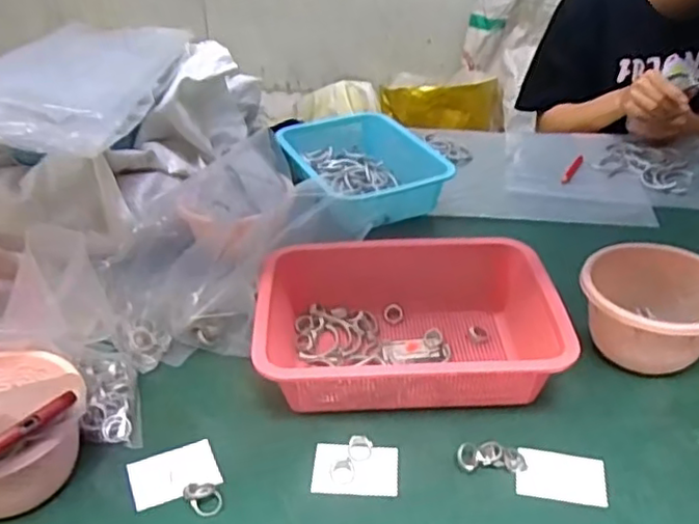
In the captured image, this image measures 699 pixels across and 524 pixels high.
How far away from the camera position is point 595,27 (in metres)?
1.235

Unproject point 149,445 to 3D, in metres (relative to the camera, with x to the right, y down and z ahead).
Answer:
(-0.190, 0.175, 0.629)

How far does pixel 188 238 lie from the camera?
0.843 m

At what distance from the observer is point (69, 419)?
0.538m

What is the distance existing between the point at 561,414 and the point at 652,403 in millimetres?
95

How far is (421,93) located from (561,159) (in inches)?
25.15

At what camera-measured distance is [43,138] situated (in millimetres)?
792

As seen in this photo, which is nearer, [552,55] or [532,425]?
[532,425]

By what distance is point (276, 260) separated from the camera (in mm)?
749

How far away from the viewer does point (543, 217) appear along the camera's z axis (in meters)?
0.988

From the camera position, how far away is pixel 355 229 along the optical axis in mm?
925

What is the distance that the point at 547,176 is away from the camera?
3.594 feet

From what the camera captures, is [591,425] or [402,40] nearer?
[591,425]

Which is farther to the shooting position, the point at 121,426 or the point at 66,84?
the point at 66,84

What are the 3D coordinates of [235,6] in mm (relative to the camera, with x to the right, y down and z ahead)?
(-349, -779, 2097)

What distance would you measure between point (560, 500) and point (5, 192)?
723 mm

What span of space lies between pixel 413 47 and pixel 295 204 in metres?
1.498

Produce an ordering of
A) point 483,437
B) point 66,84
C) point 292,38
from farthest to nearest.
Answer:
point 292,38 → point 66,84 → point 483,437

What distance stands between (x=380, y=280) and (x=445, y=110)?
1.024 metres

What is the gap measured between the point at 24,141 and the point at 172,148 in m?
0.223

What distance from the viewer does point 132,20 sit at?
2232 millimetres

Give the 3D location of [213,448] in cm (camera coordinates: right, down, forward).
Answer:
(-12.8, 17.6, 62.5)

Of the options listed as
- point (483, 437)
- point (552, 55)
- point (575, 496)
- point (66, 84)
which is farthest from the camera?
point (552, 55)
